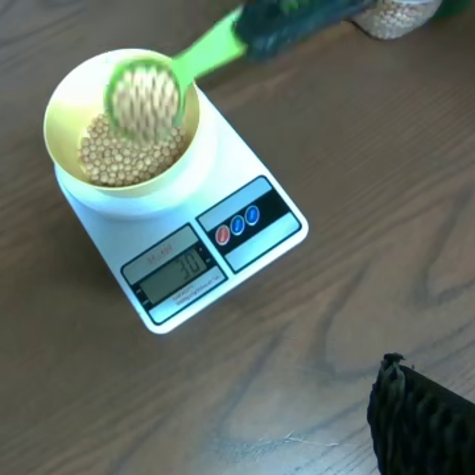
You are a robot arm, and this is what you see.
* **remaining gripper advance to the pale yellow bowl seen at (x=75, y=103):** 29 cm
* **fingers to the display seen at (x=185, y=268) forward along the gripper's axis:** 22 cm
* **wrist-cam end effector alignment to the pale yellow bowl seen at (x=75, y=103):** 8 cm to the left and 2 cm up
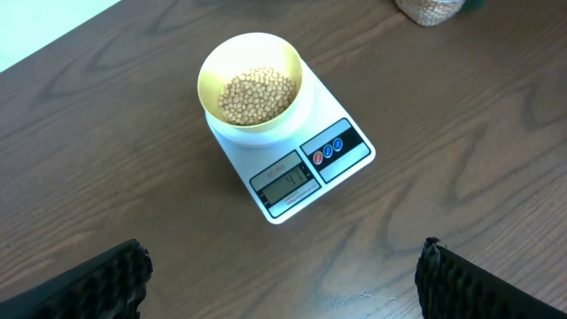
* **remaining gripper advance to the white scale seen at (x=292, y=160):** 24 cm
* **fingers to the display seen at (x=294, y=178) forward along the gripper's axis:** 22 cm
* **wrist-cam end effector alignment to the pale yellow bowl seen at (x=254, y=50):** 4 cm to the left and 4 cm up
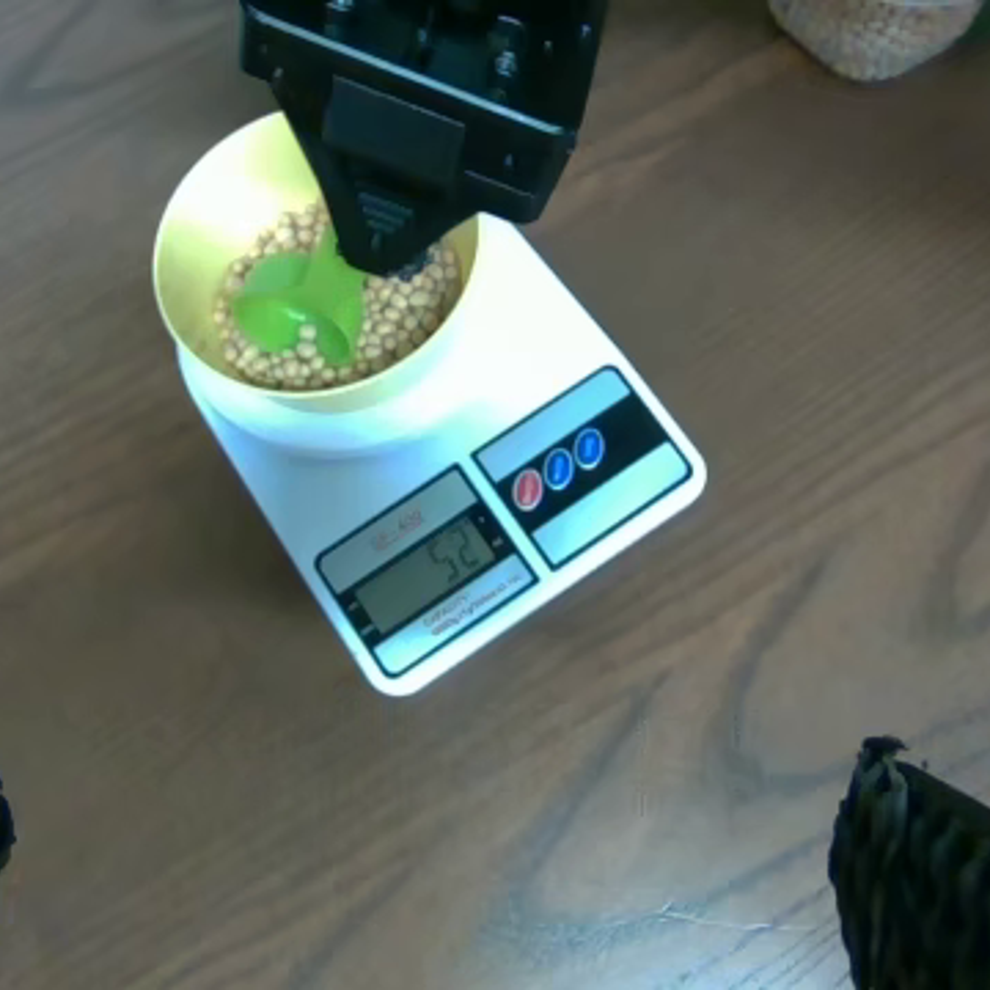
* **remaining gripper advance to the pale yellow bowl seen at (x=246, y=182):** 29 cm
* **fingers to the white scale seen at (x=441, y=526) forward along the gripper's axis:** 23 cm
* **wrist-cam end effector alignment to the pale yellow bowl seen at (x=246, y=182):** 7 cm to the left and 3 cm up
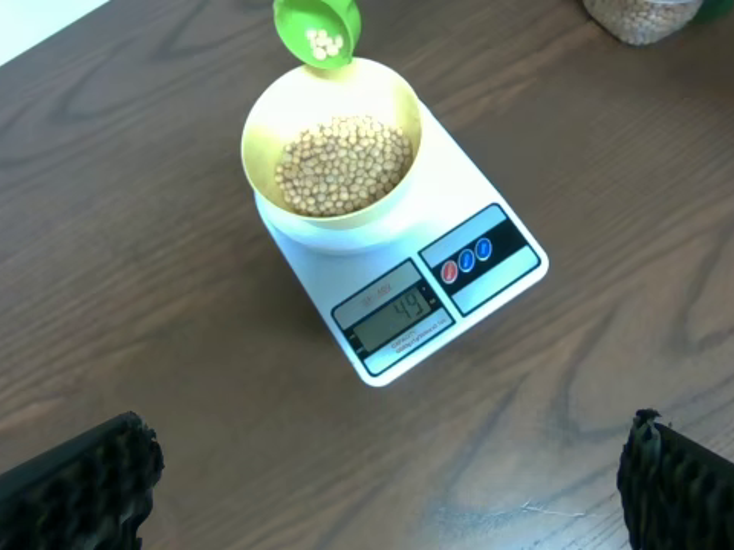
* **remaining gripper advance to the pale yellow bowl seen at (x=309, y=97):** 30 cm
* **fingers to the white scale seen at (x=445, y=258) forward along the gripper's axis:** 24 cm
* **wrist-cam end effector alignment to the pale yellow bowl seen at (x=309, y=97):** 6 cm to the left and 3 cm up
